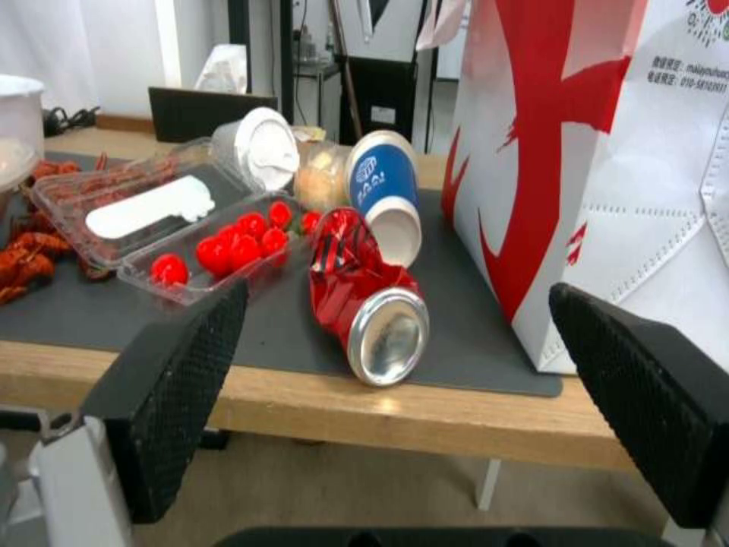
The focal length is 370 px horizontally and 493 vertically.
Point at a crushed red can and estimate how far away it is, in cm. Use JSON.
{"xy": [368, 302], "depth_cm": 22.5}
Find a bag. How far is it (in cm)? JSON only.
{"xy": [588, 165], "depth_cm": 21.7}
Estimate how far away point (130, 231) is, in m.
0.34
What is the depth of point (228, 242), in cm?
35.2
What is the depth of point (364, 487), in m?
1.05
